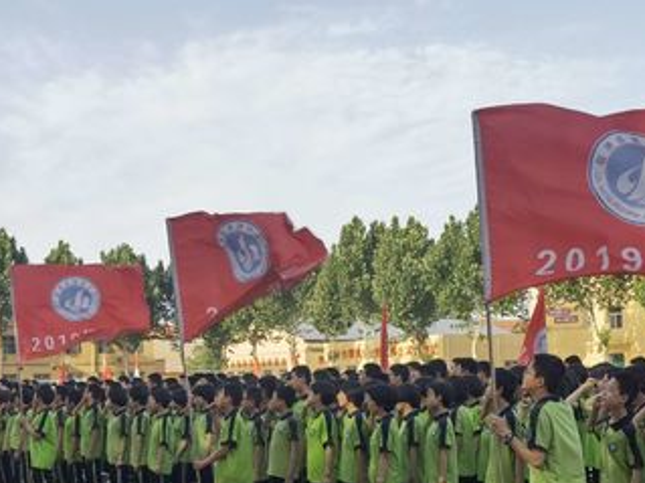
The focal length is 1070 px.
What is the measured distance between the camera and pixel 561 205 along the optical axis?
29.0 feet

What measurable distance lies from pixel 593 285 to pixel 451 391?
1683 inches

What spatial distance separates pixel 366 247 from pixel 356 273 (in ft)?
6.46

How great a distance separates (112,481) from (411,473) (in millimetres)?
7406

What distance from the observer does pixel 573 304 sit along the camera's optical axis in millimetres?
57386

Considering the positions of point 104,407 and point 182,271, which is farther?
point 104,407

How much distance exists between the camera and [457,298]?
67374mm

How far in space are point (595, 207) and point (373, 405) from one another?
407cm

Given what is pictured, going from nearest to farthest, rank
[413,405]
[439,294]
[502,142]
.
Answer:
1. [502,142]
2. [413,405]
3. [439,294]

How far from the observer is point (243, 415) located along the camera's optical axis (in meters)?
12.6

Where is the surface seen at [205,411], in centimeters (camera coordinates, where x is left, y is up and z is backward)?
(169, -245, -1530)

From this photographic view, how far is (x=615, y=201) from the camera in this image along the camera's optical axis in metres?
9.08

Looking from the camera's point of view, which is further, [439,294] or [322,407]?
[439,294]

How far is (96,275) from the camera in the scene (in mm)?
18459

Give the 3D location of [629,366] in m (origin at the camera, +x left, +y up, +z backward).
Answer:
(-2.92, -1.21, -10.37)

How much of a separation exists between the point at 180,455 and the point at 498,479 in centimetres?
740

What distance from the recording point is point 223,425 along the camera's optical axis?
41.1 ft

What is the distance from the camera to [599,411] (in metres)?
9.75

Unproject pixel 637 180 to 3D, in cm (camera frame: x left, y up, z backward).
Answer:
(-265, 50, -928)

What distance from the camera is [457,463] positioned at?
12.2 m

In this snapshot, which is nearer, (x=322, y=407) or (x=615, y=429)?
(x=615, y=429)

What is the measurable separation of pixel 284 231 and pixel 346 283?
2388 inches

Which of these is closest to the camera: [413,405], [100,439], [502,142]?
[502,142]
